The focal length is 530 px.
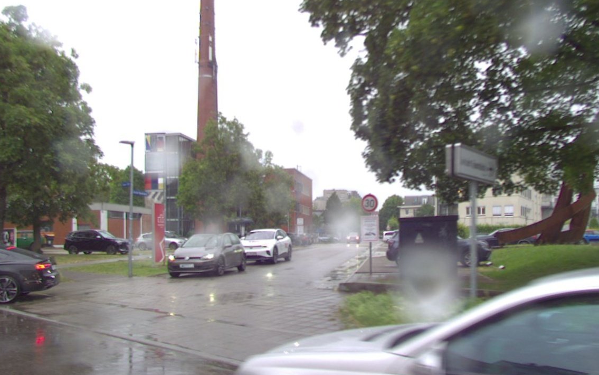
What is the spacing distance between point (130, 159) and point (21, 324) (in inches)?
288

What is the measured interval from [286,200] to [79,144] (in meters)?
25.2

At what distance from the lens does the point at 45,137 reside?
16.7m

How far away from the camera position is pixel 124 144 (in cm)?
1822

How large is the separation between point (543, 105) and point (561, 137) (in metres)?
1.46

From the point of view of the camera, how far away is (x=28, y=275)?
12534 mm

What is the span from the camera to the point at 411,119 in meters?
9.41

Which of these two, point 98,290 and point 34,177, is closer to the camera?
point 98,290

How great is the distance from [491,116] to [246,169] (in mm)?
22124

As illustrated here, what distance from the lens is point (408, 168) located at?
1336 centimetres

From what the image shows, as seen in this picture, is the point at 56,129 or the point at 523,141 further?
the point at 56,129

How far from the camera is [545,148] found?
41.6ft

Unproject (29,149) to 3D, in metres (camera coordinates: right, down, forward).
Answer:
(-8.86, -1.18, 17.55)

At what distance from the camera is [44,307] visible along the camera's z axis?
1182 centimetres

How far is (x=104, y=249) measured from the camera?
1331 inches

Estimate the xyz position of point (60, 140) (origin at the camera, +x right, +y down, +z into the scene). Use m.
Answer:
(-7.74, -1.47, 17.32)

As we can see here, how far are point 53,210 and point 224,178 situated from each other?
10.2 metres

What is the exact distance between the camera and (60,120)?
17.5 metres

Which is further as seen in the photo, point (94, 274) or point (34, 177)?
point (94, 274)

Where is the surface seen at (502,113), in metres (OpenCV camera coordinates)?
(5.16, -1.81, 13.52)

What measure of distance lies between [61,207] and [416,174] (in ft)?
91.2

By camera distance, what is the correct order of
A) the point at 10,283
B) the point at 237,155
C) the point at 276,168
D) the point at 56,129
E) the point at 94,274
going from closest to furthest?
the point at 10,283
the point at 56,129
the point at 94,274
the point at 237,155
the point at 276,168

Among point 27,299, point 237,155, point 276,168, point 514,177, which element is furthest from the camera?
point 276,168
